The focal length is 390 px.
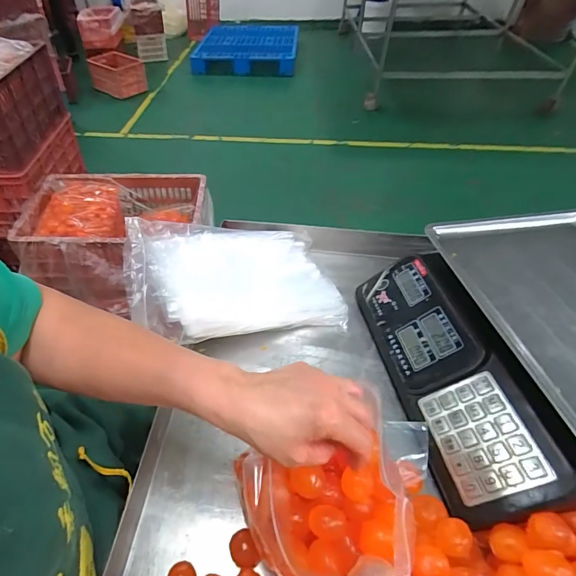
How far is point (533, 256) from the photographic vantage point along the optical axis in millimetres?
550

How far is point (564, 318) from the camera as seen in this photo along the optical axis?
0.485 meters

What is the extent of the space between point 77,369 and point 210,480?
0.695 ft

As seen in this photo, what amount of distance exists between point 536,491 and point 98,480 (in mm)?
413

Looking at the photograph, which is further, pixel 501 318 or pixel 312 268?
pixel 312 268

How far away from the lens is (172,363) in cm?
30.9

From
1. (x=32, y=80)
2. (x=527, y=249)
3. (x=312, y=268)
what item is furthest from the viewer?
(x=32, y=80)

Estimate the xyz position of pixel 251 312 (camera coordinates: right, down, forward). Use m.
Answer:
(-0.056, 0.034, 0.548)

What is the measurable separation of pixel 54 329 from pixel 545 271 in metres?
0.556

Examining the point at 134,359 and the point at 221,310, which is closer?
the point at 134,359

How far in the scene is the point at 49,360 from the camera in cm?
30.6

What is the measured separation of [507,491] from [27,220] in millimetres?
1067

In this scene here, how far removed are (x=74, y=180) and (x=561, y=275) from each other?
1109mm

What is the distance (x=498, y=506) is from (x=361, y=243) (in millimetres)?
417

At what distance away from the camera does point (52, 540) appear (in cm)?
20.3

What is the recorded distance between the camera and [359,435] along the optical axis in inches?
12.21

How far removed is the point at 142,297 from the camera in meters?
0.465

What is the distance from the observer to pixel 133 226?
0.529 meters

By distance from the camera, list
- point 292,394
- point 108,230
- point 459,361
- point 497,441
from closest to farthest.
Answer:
point 292,394, point 497,441, point 459,361, point 108,230

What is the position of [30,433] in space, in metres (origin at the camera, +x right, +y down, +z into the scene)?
(-0.159, 0.090, 0.223)

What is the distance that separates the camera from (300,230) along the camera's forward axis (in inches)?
27.12

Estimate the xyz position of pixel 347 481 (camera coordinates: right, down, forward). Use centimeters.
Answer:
(4.7, 16.3, 34.7)

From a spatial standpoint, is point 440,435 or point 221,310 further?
point 221,310
